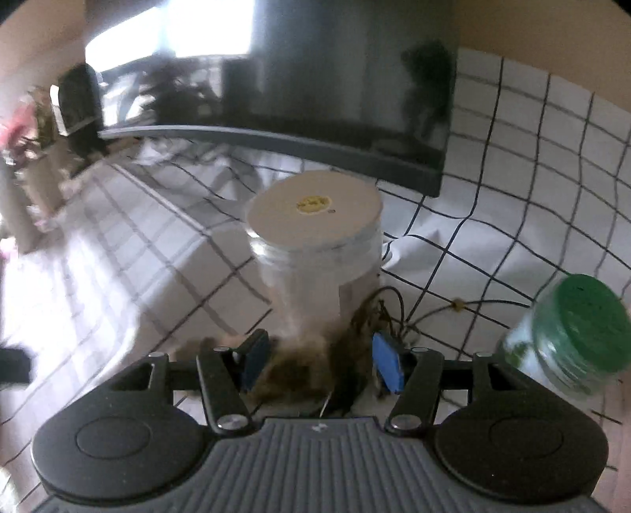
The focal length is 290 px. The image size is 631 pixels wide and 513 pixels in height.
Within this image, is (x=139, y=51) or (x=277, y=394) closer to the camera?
(x=277, y=394)

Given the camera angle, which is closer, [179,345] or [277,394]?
[277,394]

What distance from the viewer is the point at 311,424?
0.188 feet

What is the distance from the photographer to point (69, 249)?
0.313 meters

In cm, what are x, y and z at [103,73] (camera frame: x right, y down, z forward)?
(-43.4, -38.9, 36.5)

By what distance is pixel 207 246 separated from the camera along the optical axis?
22.8 centimetres

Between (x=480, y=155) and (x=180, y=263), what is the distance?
26.9 centimetres

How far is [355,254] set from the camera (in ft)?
0.454

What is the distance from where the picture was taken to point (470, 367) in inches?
3.20

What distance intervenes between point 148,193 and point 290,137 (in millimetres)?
196

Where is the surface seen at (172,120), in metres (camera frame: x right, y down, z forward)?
(-0.198, -0.197, 0.320)

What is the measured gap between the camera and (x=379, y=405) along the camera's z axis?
0.170 metres

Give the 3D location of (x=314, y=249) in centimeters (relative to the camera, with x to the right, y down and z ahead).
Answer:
(-0.3, -0.8, 12.9)

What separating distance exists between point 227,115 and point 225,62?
5.7 centimetres

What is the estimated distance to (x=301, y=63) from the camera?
173 millimetres

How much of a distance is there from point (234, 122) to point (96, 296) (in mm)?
226

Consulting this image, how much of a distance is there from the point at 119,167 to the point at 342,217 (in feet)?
1.480

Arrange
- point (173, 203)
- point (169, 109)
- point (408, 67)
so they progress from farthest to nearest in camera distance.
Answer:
point (169, 109) > point (173, 203) > point (408, 67)

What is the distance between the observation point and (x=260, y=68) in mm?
196

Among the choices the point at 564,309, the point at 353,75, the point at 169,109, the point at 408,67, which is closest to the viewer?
the point at 564,309

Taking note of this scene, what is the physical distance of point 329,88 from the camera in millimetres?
174

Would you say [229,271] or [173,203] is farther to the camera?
[173,203]

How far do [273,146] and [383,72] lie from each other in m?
0.122
